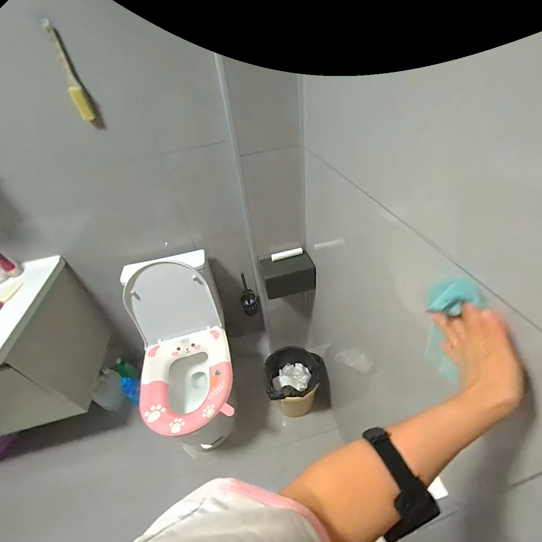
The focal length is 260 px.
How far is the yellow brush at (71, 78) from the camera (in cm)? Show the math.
Edge pixels: (41, 19), (92, 123)
True size across the view ≈ 34.1 cm
Size in the image = √((92 − 41)² + (123 − 19)²) = 116 px
Depth = focal length × true size / size in the image = 260 × 34.1 / 116 = 76.4 cm
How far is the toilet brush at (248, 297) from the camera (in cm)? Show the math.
Edge pixels: (242, 272), (253, 316)
True size across the view ≈ 25.4 cm
Size in the image = √((253 − 242)² + (316 − 272)²) = 45 px
Depth = focal length × true size / size in the image = 260 × 25.4 / 45 = 146.8 cm
